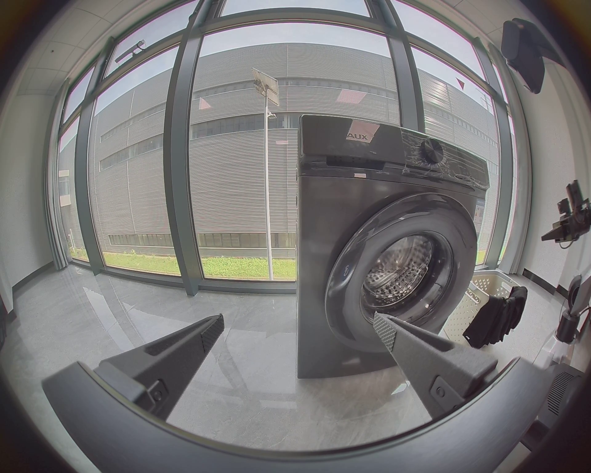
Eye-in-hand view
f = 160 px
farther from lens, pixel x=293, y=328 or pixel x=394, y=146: pixel x=293, y=328
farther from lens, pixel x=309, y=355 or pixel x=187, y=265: pixel x=187, y=265
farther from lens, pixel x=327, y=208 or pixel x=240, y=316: pixel x=240, y=316
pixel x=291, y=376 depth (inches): 20.1
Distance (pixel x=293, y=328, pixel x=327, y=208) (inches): 28.2
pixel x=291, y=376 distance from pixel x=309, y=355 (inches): 8.1
